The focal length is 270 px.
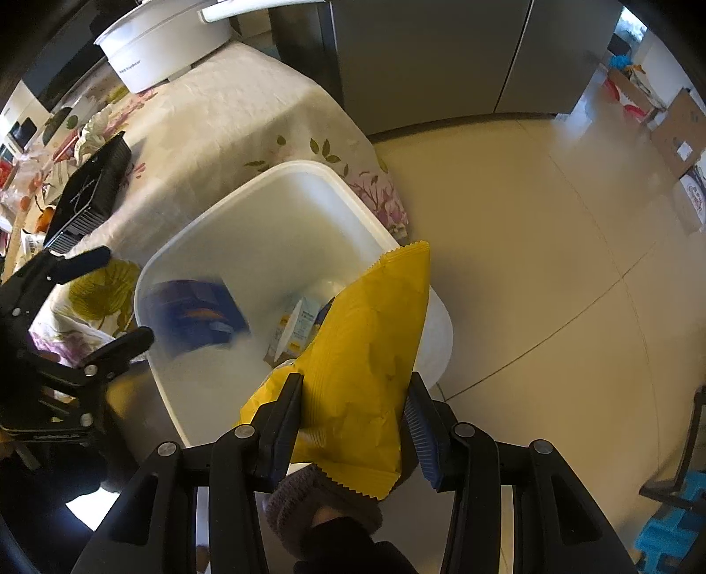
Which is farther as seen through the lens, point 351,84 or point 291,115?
point 351,84

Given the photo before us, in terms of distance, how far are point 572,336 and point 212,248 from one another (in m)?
0.614

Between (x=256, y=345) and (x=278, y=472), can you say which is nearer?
(x=278, y=472)

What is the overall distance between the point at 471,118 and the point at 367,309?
2.403 ft

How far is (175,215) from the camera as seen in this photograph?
0.191 m

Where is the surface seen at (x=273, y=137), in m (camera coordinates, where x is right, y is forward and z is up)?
(-0.069, 0.190, 0.146)

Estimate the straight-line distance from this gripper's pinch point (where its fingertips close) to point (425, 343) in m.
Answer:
0.069

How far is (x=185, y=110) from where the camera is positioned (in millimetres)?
193

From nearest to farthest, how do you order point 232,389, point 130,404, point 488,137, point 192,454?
point 192,454 → point 232,389 → point 130,404 → point 488,137

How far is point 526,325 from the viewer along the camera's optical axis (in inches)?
16.81

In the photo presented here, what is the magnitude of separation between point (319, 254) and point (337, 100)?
0.307m

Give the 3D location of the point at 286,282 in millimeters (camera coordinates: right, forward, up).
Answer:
(-102, 395, 42)

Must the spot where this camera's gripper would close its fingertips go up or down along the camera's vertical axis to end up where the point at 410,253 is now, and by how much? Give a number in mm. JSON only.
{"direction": "up", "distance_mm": 65}

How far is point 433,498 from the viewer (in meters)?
0.374

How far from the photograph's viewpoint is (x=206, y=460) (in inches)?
2.54

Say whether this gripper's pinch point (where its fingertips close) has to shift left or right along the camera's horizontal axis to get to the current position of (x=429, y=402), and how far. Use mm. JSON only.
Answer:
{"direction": "right", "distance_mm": 25}

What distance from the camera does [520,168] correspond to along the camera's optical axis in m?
0.499

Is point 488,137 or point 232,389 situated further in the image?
point 488,137

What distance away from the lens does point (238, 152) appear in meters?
0.183

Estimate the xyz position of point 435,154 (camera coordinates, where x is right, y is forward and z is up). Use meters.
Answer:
(0.178, 0.511, 0.344)

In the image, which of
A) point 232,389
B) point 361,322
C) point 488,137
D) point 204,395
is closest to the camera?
point 361,322

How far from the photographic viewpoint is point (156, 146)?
0.179m

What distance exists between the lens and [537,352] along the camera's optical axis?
414mm

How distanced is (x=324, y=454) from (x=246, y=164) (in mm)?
226

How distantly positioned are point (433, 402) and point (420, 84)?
554mm

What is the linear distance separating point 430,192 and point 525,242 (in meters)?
0.218

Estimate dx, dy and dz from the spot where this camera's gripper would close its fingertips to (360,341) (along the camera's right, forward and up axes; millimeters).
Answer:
(1, -29, 25)
